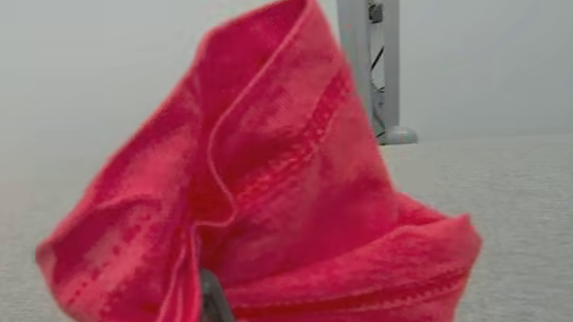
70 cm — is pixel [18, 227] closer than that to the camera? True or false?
True
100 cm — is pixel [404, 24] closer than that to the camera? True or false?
True
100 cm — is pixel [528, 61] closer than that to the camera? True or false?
True
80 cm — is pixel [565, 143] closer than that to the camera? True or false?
True
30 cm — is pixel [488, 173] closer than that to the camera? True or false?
False
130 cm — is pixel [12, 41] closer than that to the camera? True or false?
True
